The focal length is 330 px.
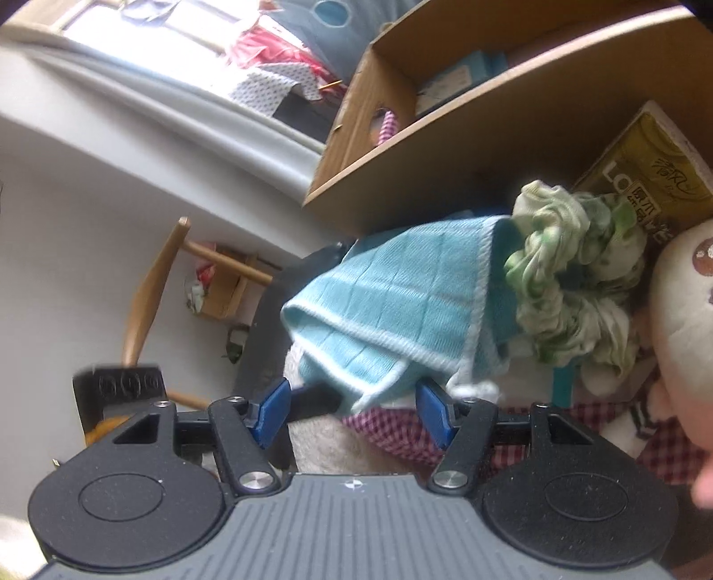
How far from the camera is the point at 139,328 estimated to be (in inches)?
25.28

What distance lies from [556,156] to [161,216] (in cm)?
137.9

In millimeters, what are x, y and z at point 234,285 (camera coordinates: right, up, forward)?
(-485, 78, 1299)

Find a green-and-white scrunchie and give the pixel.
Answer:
[575, 276]

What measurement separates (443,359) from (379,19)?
6.216 feet

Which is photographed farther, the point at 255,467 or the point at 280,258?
the point at 280,258

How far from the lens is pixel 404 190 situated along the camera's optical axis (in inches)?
8.08

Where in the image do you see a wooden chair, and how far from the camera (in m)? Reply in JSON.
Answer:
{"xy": [155, 285], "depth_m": 0.680}

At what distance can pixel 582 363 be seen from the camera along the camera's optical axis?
138mm

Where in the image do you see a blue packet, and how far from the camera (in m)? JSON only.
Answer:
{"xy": [459, 75], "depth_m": 0.309}

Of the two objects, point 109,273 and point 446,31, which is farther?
point 109,273

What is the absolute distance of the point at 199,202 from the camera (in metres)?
1.03

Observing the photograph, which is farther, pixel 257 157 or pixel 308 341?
pixel 257 157

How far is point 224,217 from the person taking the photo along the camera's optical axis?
42.81 inches

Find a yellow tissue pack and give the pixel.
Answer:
(642, 179)

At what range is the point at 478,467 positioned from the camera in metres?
0.06

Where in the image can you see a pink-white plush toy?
(682,312)

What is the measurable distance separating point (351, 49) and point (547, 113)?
193.6cm

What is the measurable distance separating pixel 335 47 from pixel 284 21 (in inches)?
13.53

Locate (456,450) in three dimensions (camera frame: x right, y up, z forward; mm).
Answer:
(23, -33, 68)

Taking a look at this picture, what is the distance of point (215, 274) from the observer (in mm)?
1262

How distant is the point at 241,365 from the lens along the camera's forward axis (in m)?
0.71
